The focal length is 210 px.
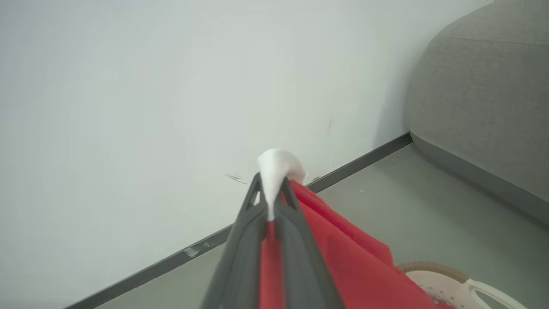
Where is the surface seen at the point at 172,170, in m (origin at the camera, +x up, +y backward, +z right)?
(-0.043, -0.408, -0.199)

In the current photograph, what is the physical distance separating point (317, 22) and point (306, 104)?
15.0 cm

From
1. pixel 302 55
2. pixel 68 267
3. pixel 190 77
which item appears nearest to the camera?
pixel 190 77

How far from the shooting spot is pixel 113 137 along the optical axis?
344 millimetres

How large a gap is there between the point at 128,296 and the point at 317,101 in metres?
0.655

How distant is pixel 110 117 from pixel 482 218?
0.711 meters

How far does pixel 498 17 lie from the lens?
32.1 cm

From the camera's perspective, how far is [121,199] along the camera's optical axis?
1.315 feet

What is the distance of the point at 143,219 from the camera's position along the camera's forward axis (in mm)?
440

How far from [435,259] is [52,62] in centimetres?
69.3

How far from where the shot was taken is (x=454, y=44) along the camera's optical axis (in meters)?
0.351

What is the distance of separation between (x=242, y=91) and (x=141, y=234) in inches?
15.08

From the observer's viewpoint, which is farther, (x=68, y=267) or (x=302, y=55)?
(x=68, y=267)

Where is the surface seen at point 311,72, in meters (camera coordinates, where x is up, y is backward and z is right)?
(0.146, -0.405, 0.072)

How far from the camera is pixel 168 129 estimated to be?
36.9cm

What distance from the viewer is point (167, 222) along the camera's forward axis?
0.463 metres

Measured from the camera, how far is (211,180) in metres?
0.451

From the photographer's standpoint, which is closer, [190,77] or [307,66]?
[190,77]

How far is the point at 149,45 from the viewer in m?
0.300

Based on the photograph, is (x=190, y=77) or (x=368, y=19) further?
(x=368, y=19)

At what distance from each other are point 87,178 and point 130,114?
0.149 meters

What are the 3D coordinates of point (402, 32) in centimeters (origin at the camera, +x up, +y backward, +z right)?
(23.8, -42.4, 26.3)

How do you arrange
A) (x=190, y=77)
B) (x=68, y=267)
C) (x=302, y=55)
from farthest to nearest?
(x=68, y=267) > (x=302, y=55) > (x=190, y=77)
